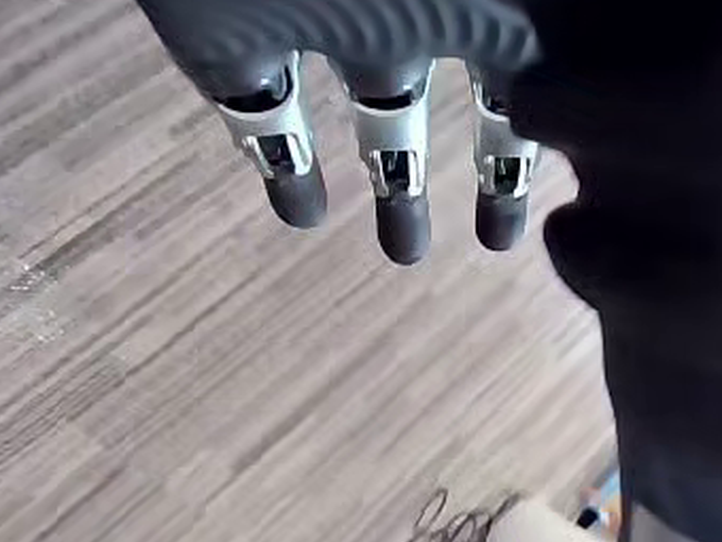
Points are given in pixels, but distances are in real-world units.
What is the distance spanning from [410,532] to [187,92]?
116.3 cm

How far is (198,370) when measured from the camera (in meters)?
0.905

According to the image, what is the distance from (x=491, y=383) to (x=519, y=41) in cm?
140.6

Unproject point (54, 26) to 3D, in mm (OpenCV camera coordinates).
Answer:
(-257, -207, 640)

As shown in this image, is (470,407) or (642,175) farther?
(470,407)

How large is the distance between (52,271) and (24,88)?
0.182 meters

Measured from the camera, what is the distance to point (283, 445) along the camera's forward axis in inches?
42.22

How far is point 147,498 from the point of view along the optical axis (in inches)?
37.44

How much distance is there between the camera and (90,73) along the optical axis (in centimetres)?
67.1

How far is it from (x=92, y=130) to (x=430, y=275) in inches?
22.67

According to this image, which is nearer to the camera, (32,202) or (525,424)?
(32,202)

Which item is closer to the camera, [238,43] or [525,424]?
[238,43]

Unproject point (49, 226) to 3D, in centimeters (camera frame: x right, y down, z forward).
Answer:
(-29.7, -3.9, 70.9)

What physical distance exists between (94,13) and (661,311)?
682mm

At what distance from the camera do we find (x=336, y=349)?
1046 mm

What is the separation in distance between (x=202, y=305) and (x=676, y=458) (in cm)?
82.4

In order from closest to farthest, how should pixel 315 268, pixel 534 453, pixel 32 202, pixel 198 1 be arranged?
pixel 198 1 → pixel 32 202 → pixel 315 268 → pixel 534 453

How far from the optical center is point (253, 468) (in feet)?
3.466

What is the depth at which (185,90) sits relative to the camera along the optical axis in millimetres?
728

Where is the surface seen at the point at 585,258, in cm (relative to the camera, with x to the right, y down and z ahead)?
(2.7, -0.2, 7.4)

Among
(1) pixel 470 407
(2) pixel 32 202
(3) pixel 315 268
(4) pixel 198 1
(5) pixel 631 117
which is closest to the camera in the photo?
(5) pixel 631 117

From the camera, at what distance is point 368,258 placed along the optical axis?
99.9cm

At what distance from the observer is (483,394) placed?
56.11 inches
